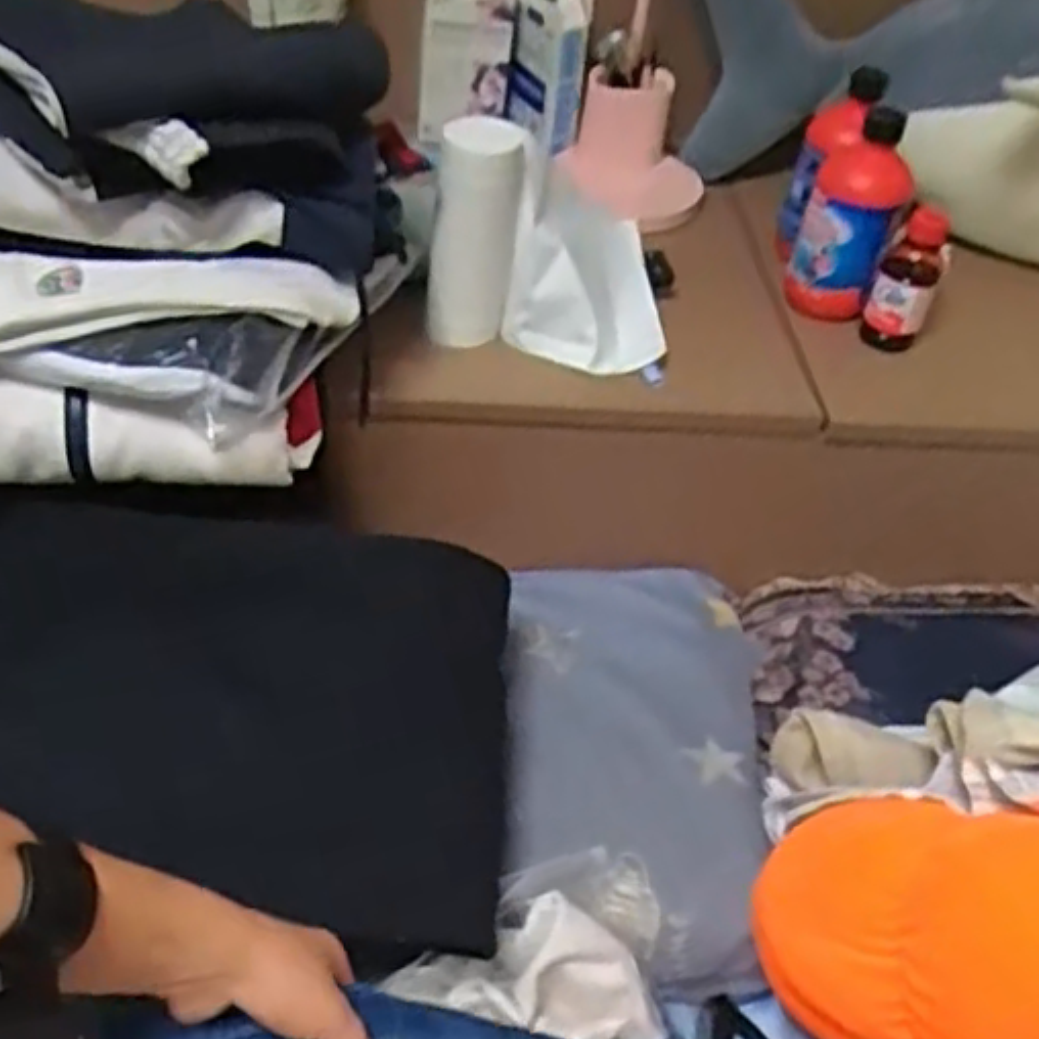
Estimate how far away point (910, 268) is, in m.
0.878
